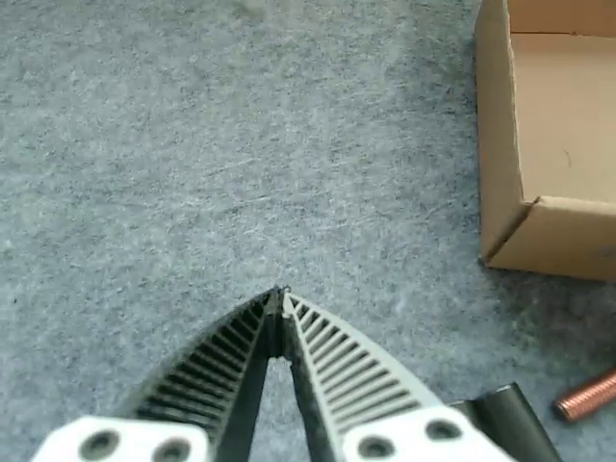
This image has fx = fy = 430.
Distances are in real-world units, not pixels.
How far do you reckon the spot at pixel (x=560, y=440) is from the spot at pixel (x=21, y=50)? Approximately 354 mm.
what depth is the spot at pixel (x=21, y=50) at Approximately 277 mm.
For this image, determine the depth of the spot at pixel (x=560, y=440). Approximately 153 mm.
